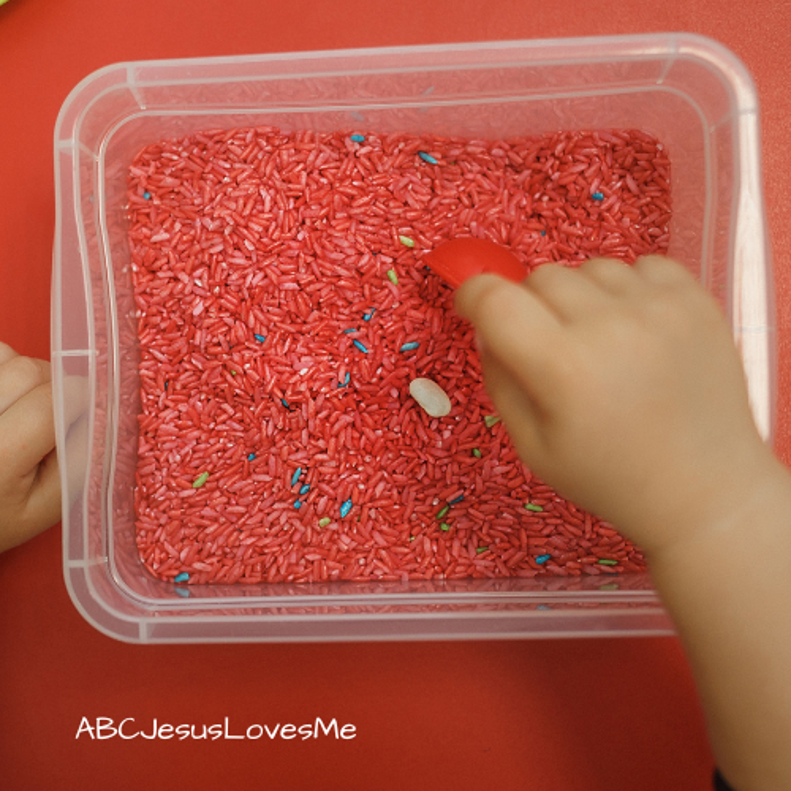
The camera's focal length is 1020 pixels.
Work out how far the clear plastic bin is from the camera's viewpoint. No need to be exact.
about 29 cm
At what distance from the camera does the spot at pixel (450, 486) appear? No need to be exact.
about 30 cm
distance camera the spot at pixel (674, 0)
No need to be exact.
about 31 cm
So is the spot at pixel (499, 584) further from the camera than 10 cm, would you say? Answer yes or no.
yes
how far away is the spot at pixel (231, 486) from the camera in this shot
No need to be exact.
about 30 cm
Give the 3D distance separating the spot at pixel (499, 584) and the clear plastic bin at (420, 105). No need to be exact.
about 14 cm
